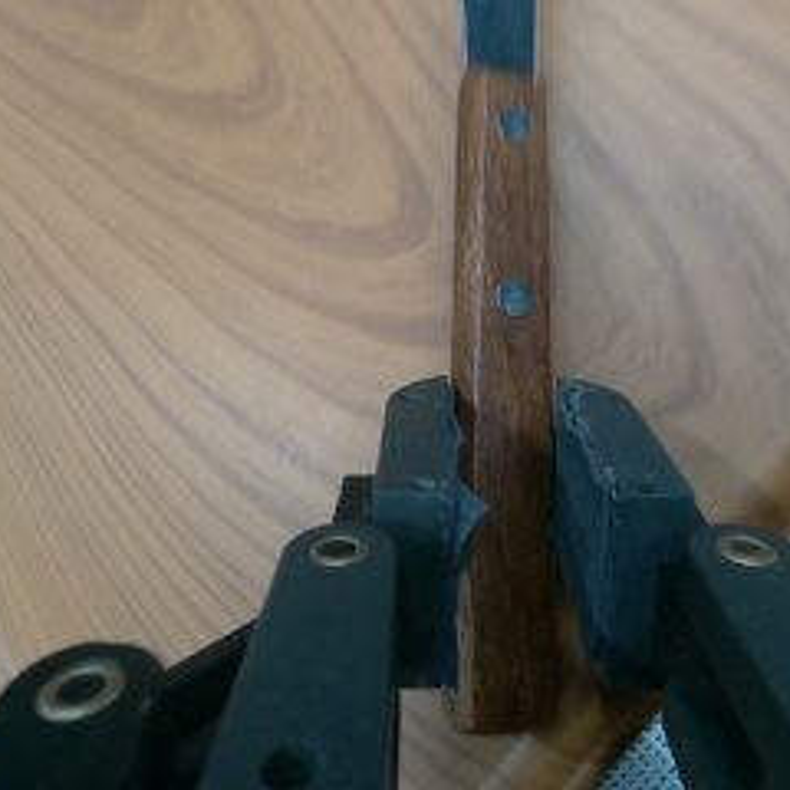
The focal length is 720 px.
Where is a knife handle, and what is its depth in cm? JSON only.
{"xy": [498, 699], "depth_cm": 8.5}
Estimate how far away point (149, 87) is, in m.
0.156
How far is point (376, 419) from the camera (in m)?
0.125
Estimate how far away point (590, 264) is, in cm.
12.2
